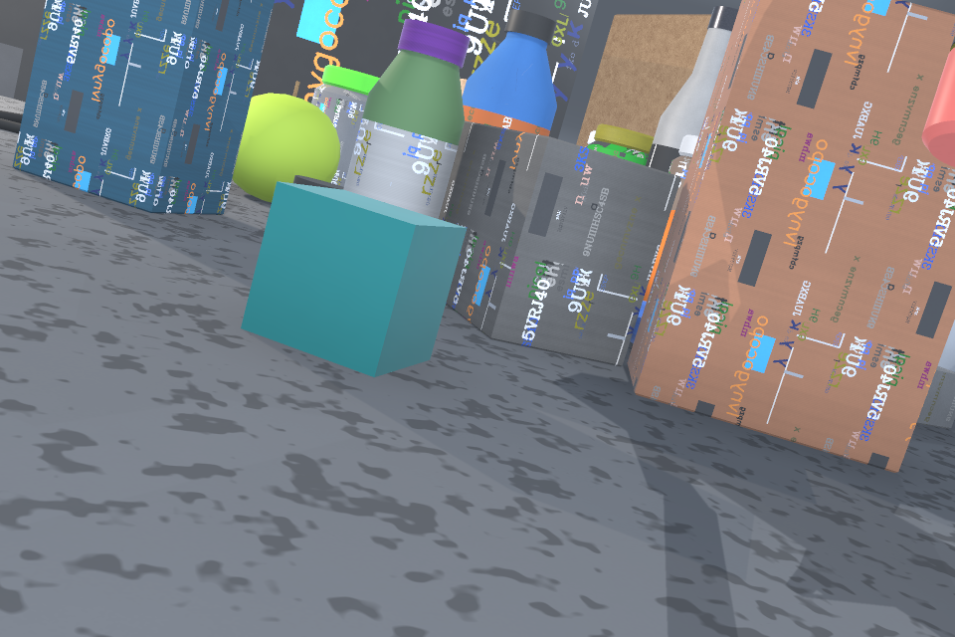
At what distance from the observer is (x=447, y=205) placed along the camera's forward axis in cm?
45.4

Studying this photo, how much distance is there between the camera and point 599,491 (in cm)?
22.4

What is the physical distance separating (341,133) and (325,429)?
0.54 meters

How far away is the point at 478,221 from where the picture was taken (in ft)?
1.35

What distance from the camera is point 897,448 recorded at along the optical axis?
34.0 cm

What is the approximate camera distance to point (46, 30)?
451 mm

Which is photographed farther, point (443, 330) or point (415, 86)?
point (415, 86)

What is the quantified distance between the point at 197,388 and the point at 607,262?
0.677 ft

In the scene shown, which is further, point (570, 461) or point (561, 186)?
point (561, 186)

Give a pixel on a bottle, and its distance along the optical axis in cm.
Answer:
(412, 122), 41.3 cm

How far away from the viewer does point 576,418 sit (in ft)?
0.94

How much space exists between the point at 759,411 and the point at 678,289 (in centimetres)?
5.2

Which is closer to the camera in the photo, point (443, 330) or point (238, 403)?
point (238, 403)

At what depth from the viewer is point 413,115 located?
0.41 meters

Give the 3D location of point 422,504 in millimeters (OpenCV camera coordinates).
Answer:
(-11, 35, 185)

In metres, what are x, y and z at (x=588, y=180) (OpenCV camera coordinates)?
(0.043, -0.053, 0.372)

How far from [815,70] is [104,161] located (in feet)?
1.03

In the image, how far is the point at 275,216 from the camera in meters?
0.27
